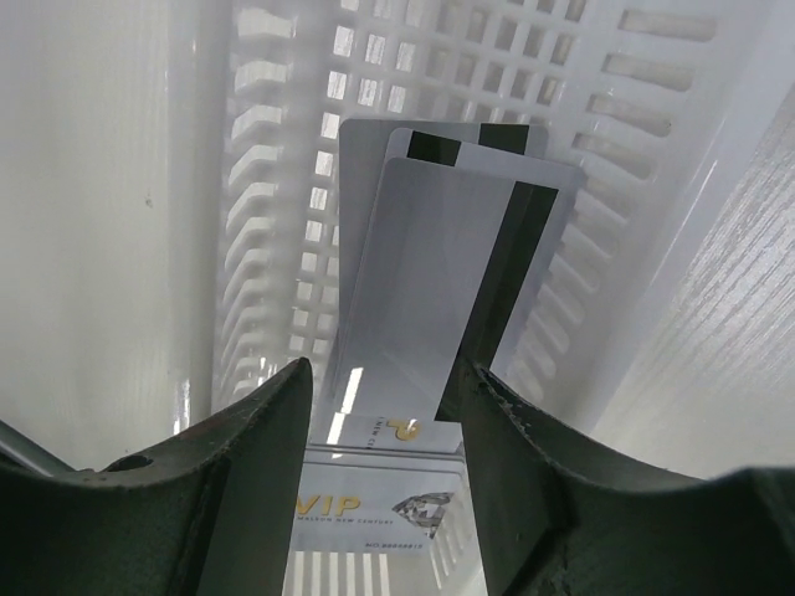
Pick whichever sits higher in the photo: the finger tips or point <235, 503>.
the finger tips
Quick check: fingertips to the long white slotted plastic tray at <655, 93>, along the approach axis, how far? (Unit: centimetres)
3.3
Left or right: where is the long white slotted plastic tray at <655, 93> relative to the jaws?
right
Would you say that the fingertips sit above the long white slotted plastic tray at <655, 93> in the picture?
no
